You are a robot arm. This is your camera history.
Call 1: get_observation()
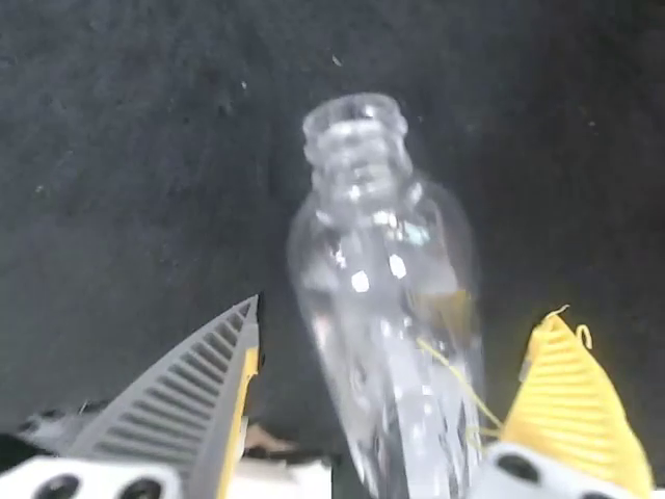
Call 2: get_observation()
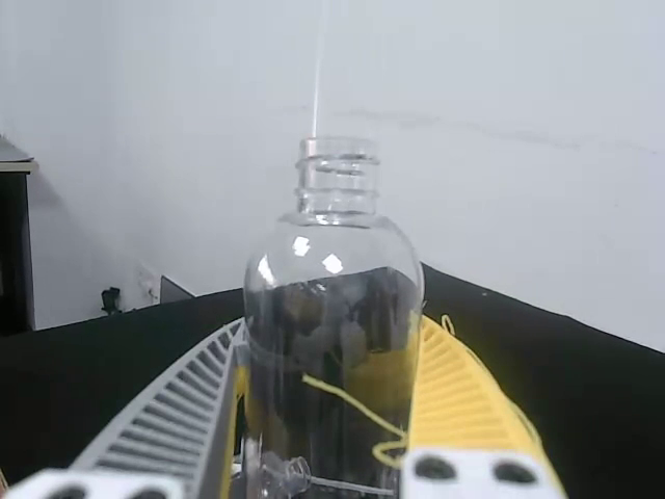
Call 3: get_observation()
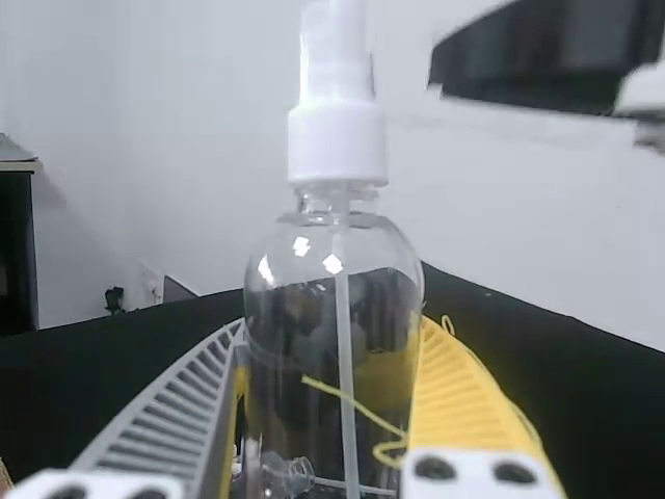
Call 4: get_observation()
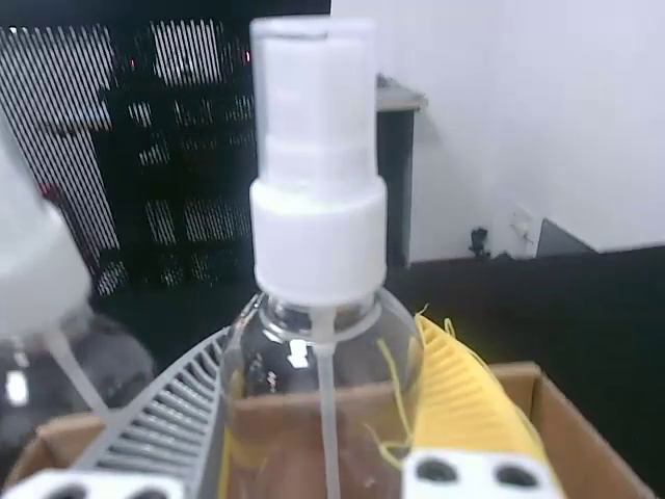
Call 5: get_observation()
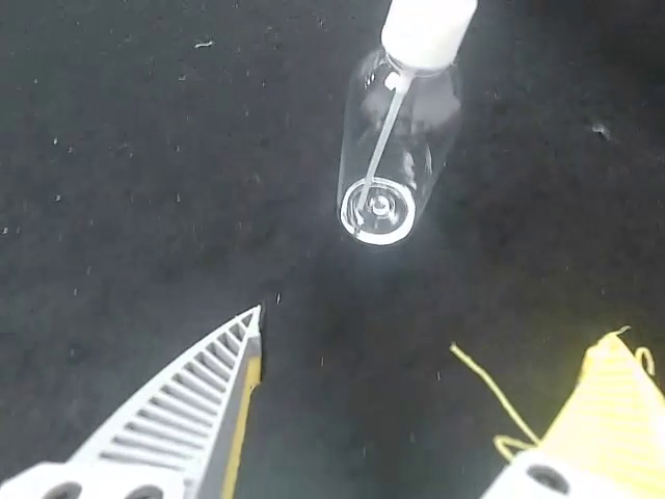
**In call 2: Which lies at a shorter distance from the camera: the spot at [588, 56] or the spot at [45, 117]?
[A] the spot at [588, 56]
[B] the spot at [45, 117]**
[A] the spot at [588, 56]

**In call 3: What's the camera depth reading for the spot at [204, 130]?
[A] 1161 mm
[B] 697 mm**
[A] 1161 mm

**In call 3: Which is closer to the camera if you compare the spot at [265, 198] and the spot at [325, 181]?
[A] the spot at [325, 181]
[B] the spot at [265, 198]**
[A] the spot at [325, 181]

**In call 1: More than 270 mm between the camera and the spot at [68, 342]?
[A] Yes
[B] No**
[B] No

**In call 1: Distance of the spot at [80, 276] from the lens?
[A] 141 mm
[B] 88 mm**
[A] 141 mm

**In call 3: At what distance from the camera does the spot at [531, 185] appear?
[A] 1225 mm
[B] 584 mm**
[B] 584 mm

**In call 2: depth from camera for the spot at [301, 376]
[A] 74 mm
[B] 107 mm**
[B] 107 mm

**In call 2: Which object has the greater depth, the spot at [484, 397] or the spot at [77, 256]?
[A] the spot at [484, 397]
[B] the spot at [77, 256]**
[B] the spot at [77, 256]

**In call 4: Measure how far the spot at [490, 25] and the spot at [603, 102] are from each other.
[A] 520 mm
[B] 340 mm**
[A] 520 mm

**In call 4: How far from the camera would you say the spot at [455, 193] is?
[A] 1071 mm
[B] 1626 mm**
[B] 1626 mm

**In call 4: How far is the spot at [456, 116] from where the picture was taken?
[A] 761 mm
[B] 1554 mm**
[B] 1554 mm

